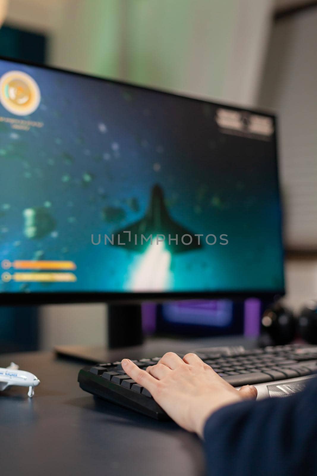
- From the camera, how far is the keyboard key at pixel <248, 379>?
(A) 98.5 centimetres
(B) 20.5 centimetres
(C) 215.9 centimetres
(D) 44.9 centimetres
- A
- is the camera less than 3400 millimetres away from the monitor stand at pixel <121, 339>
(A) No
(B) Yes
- B
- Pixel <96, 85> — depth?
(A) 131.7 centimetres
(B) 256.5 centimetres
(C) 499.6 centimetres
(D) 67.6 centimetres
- A
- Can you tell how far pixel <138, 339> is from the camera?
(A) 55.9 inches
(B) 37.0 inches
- A
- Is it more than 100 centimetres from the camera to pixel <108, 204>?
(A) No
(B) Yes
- B
